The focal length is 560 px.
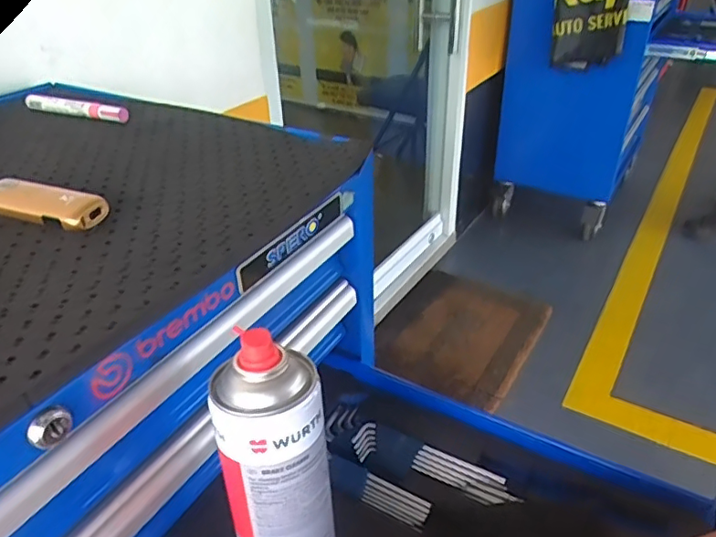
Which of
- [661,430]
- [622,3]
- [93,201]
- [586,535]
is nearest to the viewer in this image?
[93,201]

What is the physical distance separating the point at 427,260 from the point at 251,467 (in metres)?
1.671

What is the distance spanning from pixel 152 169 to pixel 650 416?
1331 mm

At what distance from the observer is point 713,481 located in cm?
126.7

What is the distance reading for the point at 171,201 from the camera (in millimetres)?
432

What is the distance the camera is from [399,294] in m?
1.848

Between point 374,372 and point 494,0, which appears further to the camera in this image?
point 494,0

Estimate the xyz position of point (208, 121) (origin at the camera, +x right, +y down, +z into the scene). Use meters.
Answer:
(-0.151, -0.149, 0.562)

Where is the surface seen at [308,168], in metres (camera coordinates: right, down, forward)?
(-0.042, -0.084, 0.468)

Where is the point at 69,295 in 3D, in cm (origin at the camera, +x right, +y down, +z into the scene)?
(-17.0, 1.6, 32.7)

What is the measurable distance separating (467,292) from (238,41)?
1035mm

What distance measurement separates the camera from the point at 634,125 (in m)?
1.877

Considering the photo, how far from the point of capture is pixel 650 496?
0.464m

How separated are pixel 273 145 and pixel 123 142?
144 millimetres

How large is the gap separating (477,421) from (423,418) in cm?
5.4

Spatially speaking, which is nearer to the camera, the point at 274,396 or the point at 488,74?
the point at 274,396

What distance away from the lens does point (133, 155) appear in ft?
1.631

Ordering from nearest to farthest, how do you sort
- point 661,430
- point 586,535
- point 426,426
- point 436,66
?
point 586,535 → point 426,426 → point 661,430 → point 436,66

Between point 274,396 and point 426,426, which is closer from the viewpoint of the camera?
point 274,396

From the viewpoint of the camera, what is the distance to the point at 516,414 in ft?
4.667

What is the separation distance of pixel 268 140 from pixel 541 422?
3.857 feet

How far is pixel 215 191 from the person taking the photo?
1.453 feet

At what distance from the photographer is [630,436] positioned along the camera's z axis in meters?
1.363
